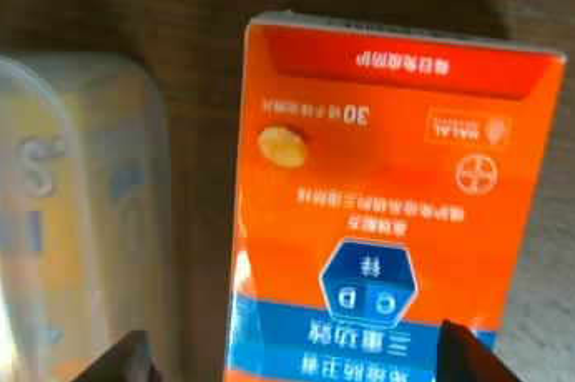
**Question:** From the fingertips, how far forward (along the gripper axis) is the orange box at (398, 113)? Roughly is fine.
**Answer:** 4 centimetres

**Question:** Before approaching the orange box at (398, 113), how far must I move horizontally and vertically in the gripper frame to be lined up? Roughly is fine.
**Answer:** 3 centimetres right and 3 centimetres up

